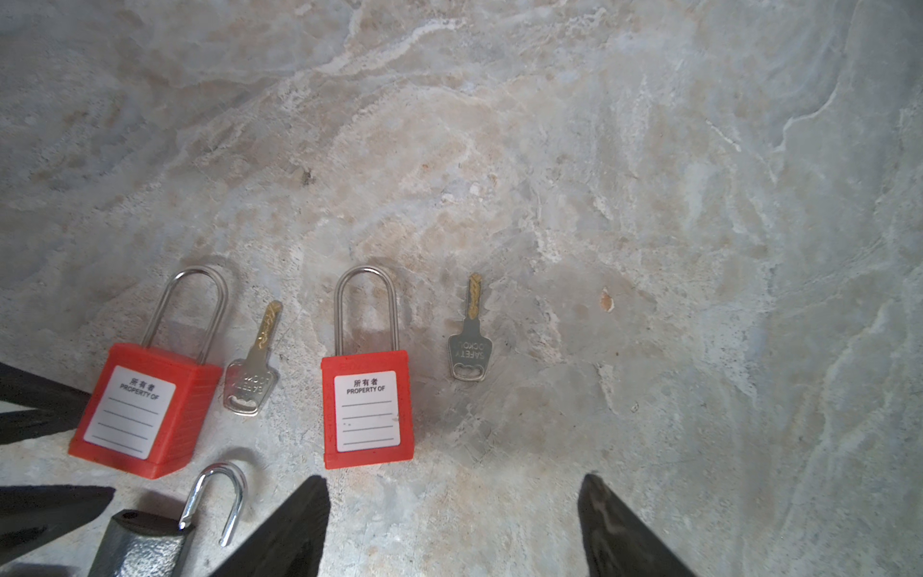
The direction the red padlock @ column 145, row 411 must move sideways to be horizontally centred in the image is right.
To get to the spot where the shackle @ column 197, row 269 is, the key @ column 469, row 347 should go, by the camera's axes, 0.140 m left, 0.038 m up and 0.002 m back.
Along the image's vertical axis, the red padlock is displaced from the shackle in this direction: down.
